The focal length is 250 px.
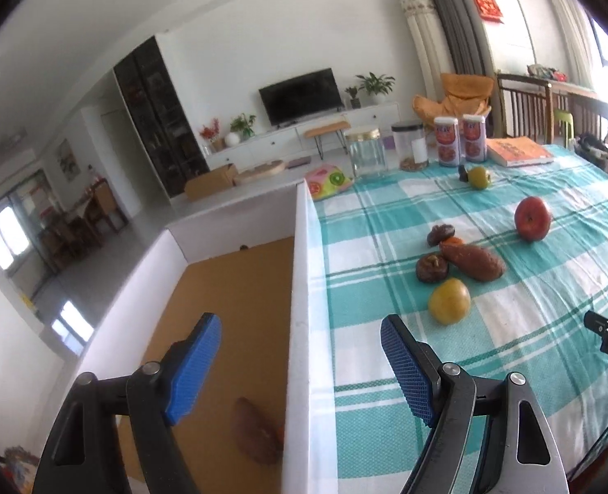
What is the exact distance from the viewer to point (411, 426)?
0.17 metres

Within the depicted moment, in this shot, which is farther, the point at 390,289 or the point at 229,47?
the point at 229,47

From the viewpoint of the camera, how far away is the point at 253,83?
2442 mm

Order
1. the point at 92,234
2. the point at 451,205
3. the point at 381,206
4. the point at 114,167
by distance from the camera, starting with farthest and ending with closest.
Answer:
the point at 114,167
the point at 92,234
the point at 381,206
the point at 451,205

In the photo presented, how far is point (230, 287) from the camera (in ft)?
1.32

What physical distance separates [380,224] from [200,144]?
3.00 meters

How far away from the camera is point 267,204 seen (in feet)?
1.45

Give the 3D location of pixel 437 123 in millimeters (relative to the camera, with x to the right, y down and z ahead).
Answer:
(320, -295, 494)

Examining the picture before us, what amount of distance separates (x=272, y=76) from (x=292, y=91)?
0.30 meters

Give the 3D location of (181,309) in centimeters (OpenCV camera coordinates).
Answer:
(-20.8, 10.6, 38.7)

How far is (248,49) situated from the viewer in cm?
220.9

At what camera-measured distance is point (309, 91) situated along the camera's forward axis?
97.09 inches

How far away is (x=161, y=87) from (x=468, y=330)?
351.7cm

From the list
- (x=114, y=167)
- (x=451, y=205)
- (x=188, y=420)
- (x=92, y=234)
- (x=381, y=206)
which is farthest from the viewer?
(x=114, y=167)

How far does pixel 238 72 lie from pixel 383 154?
2729mm

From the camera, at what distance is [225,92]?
8.213 ft

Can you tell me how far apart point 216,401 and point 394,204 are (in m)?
0.45

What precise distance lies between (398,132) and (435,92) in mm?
2418

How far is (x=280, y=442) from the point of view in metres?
0.17

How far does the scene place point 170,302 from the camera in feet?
1.36

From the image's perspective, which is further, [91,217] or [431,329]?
[91,217]

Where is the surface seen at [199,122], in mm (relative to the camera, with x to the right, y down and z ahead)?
(-1281, -1547, 2666)

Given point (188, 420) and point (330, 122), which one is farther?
point (330, 122)
